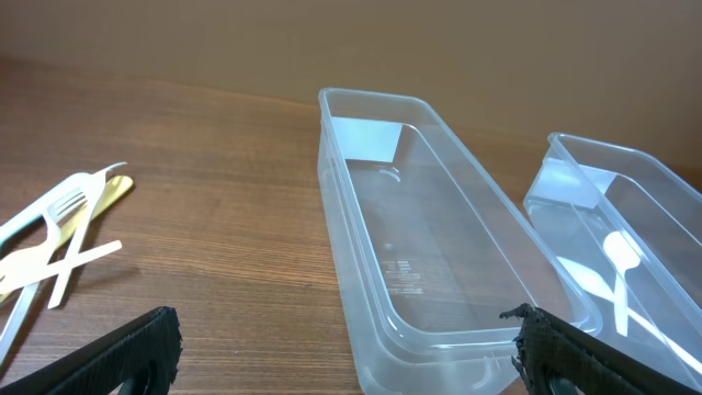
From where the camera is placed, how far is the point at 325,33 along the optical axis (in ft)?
1.760

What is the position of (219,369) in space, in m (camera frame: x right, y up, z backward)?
(-0.087, -0.113, -0.234)

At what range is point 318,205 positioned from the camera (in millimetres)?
390

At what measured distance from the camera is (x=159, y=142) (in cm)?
42.9

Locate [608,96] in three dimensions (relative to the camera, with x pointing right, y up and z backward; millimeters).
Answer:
(440, 176, -603)

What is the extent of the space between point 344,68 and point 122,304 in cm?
45.2

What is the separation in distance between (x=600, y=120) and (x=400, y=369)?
0.649 metres

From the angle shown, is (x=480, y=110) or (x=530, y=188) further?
(x=480, y=110)

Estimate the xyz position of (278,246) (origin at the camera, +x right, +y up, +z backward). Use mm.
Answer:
(-68, -44, -331)

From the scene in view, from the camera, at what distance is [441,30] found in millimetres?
534

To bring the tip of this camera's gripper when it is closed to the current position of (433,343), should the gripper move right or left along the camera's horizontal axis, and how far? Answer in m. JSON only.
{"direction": "right", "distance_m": 0.043}

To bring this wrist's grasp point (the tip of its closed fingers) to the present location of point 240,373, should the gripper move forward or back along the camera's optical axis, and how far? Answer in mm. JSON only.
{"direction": "forward", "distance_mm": 139}

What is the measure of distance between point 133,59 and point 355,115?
39.1 centimetres

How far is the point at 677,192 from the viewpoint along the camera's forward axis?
37.4cm

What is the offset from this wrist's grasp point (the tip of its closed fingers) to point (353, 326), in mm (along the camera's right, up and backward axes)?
(3, -60, -166)

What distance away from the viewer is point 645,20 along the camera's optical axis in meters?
0.528

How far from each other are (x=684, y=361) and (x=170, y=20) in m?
0.714

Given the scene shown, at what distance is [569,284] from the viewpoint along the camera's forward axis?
21.4 centimetres

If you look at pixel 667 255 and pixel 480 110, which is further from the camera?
pixel 480 110

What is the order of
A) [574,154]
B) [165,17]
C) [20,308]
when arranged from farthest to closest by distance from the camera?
[165,17] → [574,154] → [20,308]

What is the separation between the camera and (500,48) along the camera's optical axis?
55.2 cm

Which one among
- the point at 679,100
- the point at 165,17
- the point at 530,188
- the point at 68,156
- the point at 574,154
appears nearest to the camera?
the point at 68,156

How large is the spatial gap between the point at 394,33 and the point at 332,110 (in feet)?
0.699

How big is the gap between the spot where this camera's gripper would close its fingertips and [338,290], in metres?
0.214

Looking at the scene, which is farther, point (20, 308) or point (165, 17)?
point (165, 17)

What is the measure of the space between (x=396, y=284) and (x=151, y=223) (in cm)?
23.0

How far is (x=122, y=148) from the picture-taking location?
0.405 meters
